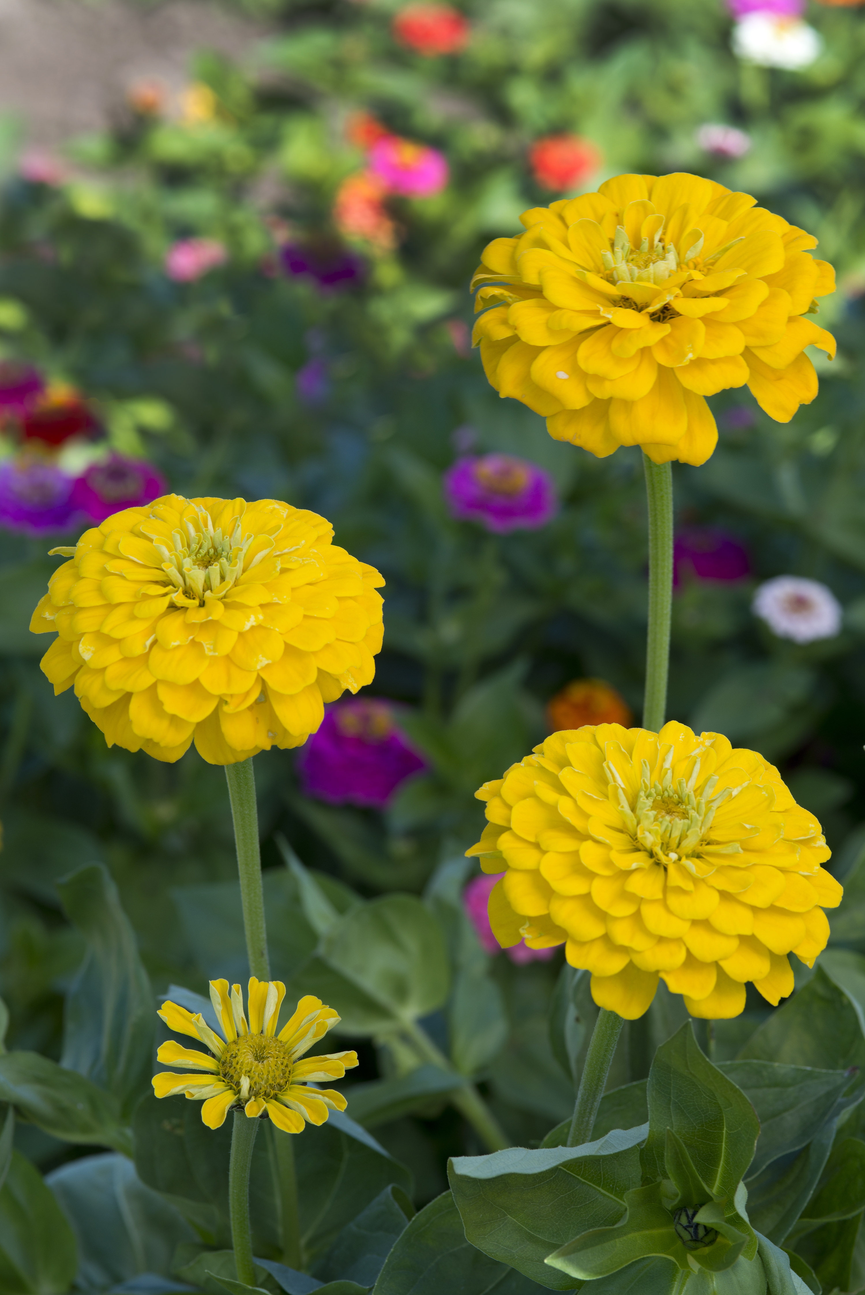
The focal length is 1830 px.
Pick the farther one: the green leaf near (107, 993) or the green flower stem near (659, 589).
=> green leaf
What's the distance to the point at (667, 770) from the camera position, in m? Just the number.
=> 0.450
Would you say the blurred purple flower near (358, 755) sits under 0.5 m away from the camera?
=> No
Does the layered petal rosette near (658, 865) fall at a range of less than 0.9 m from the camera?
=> Yes
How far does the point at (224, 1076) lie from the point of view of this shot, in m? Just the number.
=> 0.440
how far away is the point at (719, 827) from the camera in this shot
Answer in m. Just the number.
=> 0.438
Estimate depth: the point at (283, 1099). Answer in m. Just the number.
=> 0.435
